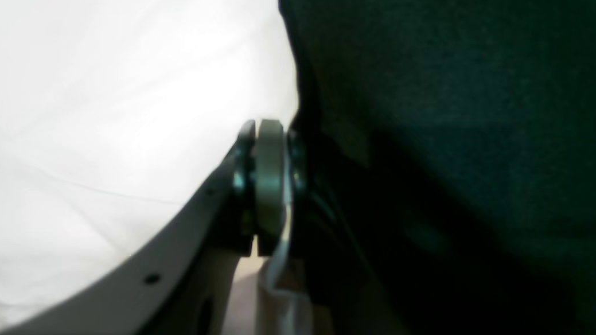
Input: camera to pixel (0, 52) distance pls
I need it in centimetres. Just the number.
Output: 15.2
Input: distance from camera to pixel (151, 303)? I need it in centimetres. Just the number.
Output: 5.0
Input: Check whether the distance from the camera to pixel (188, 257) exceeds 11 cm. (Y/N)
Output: N
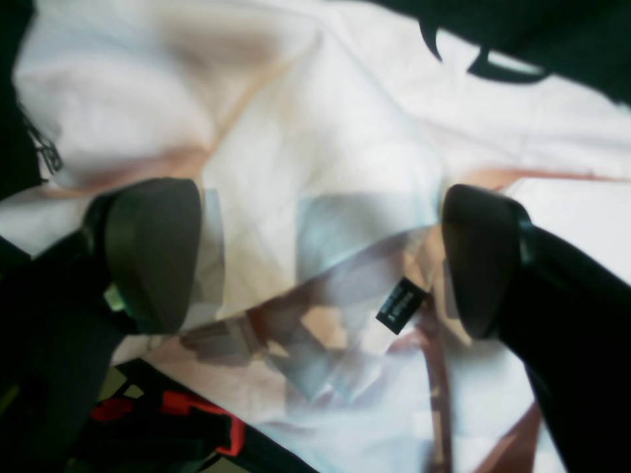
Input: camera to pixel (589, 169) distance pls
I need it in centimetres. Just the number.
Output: 12.9
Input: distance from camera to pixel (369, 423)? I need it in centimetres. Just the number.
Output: 17.1
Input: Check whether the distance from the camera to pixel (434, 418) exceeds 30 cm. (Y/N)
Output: N
